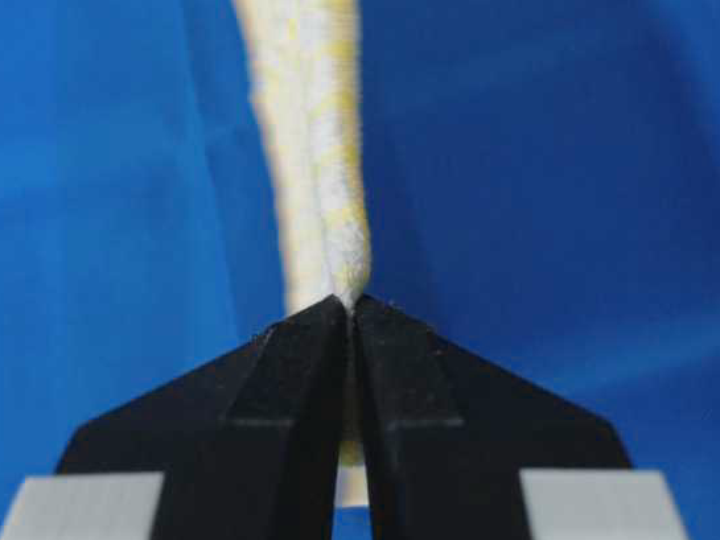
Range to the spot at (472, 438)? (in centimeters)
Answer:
The spot at (472, 438) sits about 8.3 cm away.
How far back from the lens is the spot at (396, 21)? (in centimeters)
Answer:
Approximately 33.0 cm.
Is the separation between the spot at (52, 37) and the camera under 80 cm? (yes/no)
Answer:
Yes
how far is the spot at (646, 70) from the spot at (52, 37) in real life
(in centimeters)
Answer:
Looks like 24.3 cm.
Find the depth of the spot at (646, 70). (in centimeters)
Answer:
About 30.8 cm.
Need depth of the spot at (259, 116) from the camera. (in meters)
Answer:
Roughly 0.332 m.
